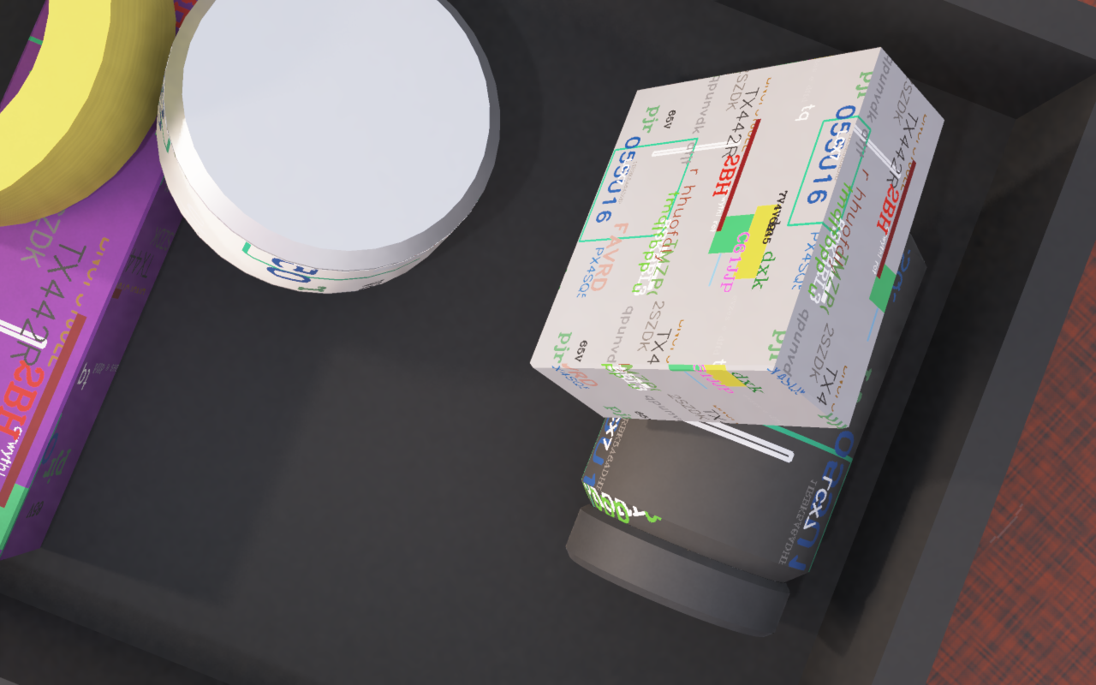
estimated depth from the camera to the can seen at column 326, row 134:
37 cm
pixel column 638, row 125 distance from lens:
37 cm
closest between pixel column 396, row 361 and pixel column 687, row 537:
Pixel column 687, row 537
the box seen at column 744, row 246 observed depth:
32 cm
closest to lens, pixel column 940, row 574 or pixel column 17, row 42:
Pixel column 940, row 574
